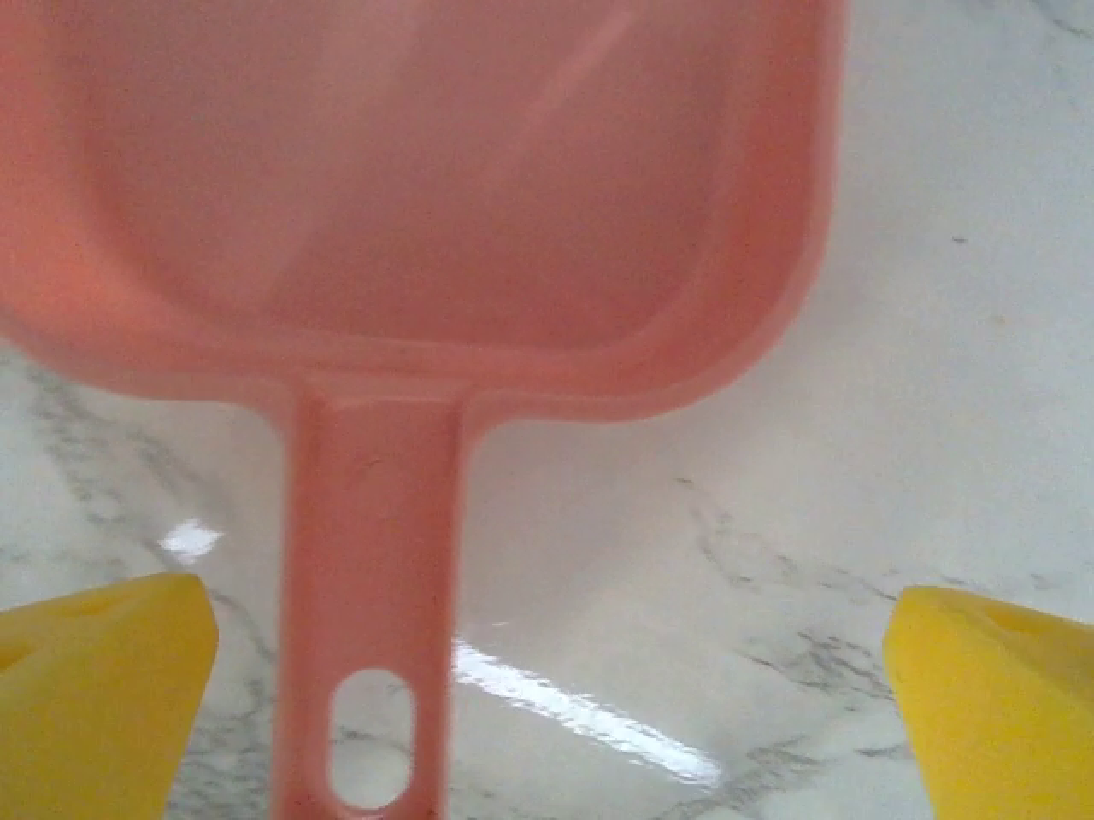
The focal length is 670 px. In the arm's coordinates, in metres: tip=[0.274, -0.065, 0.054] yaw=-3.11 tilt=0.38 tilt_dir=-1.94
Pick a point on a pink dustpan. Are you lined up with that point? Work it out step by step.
Pink dustpan: pixel (397, 226)
Spot straight below the gripper: (519, 514)
Error right in the image ~ -0.023 m
Error up in the image ~ 0.058 m
Image right, in the arm's axes = (cos(yaw), sin(yaw)) = (cos(-3.11), sin(-3.11)) = (-1.000, -0.032)
Image up, in the arm's axes = (-sin(yaw), cos(yaw)) = (0.032, -1.000)
Move = error right * image right + error up * image up = -0.023 * (-1.000, -0.032) + 0.058 * (0.032, -1.000) = (0.025, -0.057) m
New position = tip + move = (0.274, -0.065) + (0.025, -0.057) = (0.299, -0.122) m
Length of the move = sqrt(0.025**2 + (-0.057)**2) = 0.062 m
Lined up (within 0.02 m)? 0.062 >= 0.02, so no
